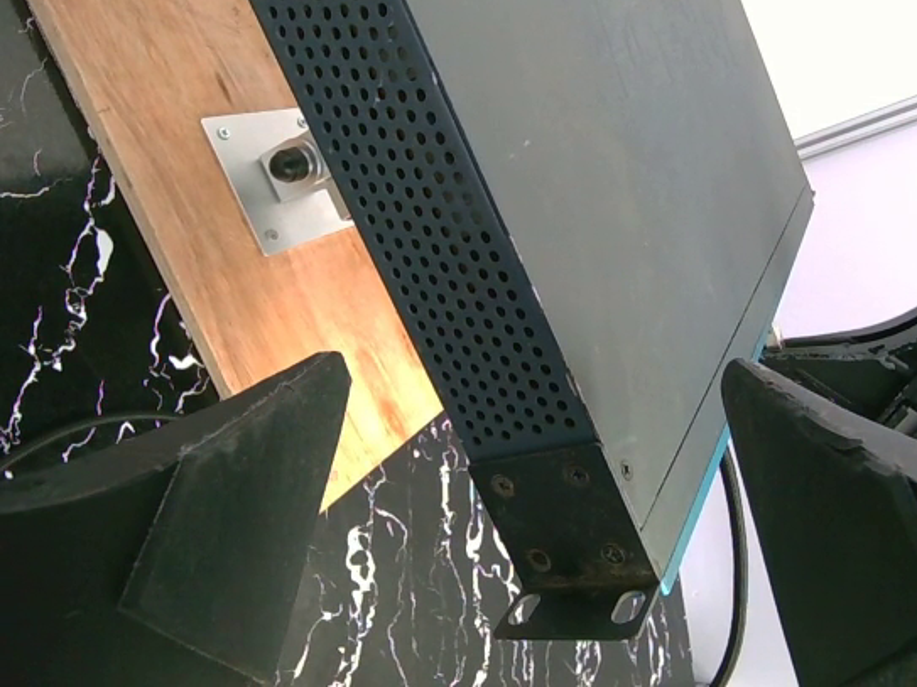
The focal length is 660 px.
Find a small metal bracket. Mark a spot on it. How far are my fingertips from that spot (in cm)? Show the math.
Where the fingertips would meet: at (534, 373), depth ≈ 14.9 cm
Small metal bracket: at (291, 206), depth ≈ 47.8 cm
Forward = object depth - fingertip depth = 47.8 - 14.9 = 32.9 cm
Right of the fingertips ≈ -18.1 cm
Down from the fingertips ≈ -7.8 cm
Total distance = √(forward² + right² + down²) = √(32.9² + (-18.1)² + (-7.8)²) = 38.4 cm
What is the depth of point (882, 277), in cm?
90.8
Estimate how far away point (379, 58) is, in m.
0.15
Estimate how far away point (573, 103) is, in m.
0.20
